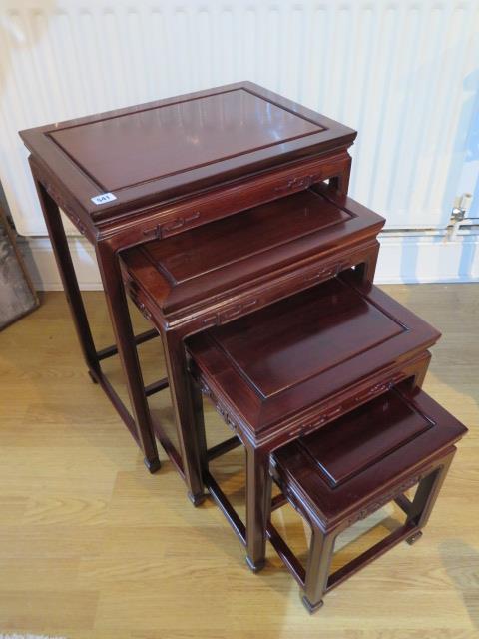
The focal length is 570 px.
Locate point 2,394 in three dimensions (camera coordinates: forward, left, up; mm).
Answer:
(1550, 648, -206)

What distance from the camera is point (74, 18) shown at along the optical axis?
4.46 feet

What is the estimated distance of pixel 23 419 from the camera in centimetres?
148

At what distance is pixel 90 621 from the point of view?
1081 mm

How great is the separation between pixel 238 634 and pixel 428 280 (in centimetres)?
126

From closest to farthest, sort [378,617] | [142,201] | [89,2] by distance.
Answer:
[142,201] < [378,617] < [89,2]

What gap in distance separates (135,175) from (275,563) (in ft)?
2.64

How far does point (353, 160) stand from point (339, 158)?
20.9 inches

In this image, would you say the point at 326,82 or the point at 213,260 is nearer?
the point at 213,260

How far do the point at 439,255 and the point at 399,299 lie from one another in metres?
0.20

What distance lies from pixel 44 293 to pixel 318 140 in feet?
3.91

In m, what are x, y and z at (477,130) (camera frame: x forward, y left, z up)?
(1.57, -0.66, 0.52)

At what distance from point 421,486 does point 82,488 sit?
2.46 ft

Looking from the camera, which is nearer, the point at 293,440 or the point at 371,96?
the point at 293,440

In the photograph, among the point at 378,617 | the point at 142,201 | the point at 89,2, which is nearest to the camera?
the point at 142,201

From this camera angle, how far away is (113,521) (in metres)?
1.24

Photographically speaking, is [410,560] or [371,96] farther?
[371,96]

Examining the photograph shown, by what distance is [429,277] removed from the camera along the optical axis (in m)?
1.88

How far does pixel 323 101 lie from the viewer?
1.48 m

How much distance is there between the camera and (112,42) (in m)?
1.39

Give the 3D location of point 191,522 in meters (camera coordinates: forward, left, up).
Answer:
(1.23, 0.11, -0.44)

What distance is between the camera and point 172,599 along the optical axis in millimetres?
1107

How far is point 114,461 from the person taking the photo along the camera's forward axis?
1.37 m
